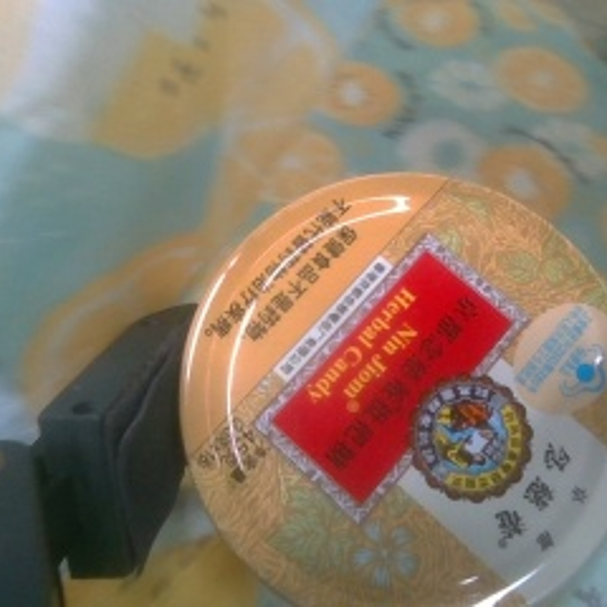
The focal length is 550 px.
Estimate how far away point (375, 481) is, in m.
0.069
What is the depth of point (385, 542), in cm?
6.8
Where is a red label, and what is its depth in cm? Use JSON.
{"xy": [433, 327], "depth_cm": 7.5}
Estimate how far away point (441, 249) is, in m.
0.077
